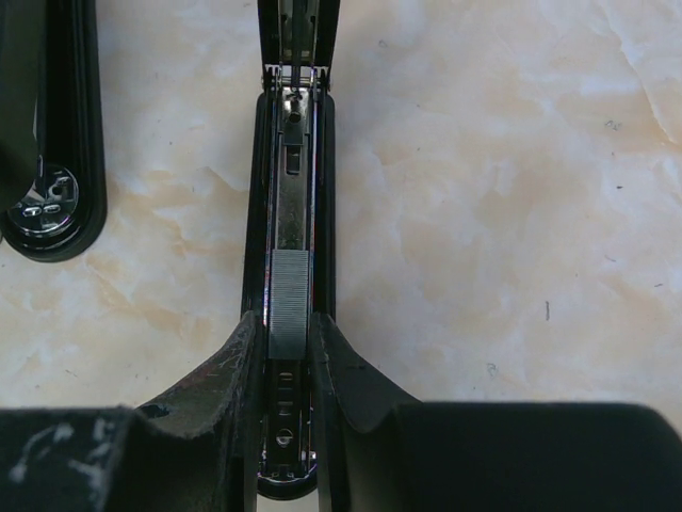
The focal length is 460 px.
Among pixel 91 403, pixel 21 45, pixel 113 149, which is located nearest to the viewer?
pixel 21 45

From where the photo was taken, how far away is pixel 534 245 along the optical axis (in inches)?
7.25

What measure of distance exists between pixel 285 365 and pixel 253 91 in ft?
0.385

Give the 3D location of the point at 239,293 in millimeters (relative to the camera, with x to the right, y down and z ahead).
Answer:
(-39, 15, 175)

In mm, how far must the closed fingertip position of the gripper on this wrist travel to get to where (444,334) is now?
61

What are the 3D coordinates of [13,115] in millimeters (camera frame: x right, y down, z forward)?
(-100, -43, 132)

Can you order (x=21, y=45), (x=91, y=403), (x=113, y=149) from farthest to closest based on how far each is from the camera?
(x=113, y=149) → (x=91, y=403) → (x=21, y=45)

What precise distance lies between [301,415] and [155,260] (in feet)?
0.277

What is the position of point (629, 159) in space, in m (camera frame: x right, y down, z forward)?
(0.116, -0.039, 0.193)

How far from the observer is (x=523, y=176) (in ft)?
0.623

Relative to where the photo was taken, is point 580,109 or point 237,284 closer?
point 237,284

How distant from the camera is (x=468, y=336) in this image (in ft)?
0.576

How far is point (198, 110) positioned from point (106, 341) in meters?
0.101

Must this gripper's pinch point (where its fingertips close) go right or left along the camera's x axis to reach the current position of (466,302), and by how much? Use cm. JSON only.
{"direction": "right", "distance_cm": 6.3}

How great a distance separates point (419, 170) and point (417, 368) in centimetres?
7.8

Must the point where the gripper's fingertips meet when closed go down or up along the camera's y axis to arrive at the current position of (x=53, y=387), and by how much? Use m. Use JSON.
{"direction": "down", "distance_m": 0.028}

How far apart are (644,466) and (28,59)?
18.5 centimetres

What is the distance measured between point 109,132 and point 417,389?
0.532ft

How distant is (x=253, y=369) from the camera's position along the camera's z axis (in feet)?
0.330

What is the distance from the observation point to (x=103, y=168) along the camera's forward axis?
18.4cm

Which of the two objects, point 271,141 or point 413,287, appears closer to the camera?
point 271,141

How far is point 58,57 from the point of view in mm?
184

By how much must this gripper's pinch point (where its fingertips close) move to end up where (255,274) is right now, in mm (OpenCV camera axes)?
(-14, -15, 7)

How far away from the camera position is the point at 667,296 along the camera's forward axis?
182mm

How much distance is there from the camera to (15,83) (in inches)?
5.34

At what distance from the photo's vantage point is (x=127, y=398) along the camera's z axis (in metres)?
0.166
